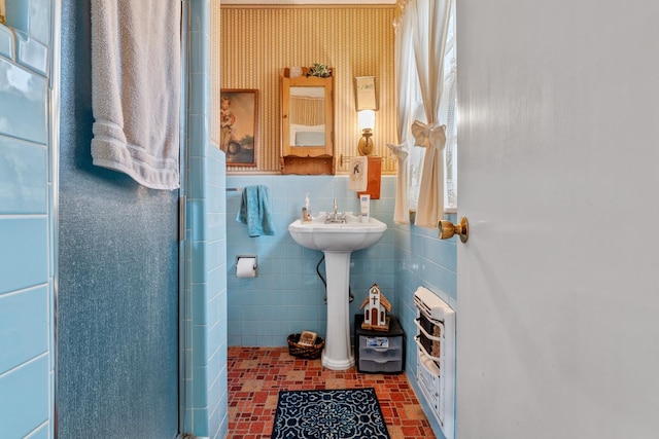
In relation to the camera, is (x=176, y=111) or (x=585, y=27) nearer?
(x=585, y=27)

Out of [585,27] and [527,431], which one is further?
[527,431]

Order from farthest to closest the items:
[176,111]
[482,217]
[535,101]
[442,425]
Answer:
[442,425] > [176,111] > [482,217] > [535,101]

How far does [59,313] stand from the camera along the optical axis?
0.68 m

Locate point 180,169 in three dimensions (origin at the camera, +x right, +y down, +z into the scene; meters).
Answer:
(-0.56, -0.19, 1.23)

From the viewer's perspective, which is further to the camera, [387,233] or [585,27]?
[387,233]

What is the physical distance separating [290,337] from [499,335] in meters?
2.03

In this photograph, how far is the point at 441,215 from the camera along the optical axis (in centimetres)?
146

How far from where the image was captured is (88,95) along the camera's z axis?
769 mm

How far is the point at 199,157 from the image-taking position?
1.27 meters

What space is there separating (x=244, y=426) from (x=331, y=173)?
170cm

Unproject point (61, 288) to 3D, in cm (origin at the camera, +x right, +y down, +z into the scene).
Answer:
(-57, 15, 69)

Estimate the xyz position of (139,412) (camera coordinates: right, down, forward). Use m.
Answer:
(-0.57, 0.58, 0.98)

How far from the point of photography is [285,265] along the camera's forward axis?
8.07 ft

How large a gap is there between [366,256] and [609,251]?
214 centimetres

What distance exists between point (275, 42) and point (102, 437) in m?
2.54

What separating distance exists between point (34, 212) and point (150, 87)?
23.6 inches

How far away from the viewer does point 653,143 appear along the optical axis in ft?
0.94

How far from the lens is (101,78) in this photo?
0.76 meters

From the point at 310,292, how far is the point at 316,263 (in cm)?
22

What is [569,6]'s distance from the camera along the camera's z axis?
0.38 metres

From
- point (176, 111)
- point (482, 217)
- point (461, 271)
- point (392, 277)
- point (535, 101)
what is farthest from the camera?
point (392, 277)

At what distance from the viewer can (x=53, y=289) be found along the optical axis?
22.3 inches
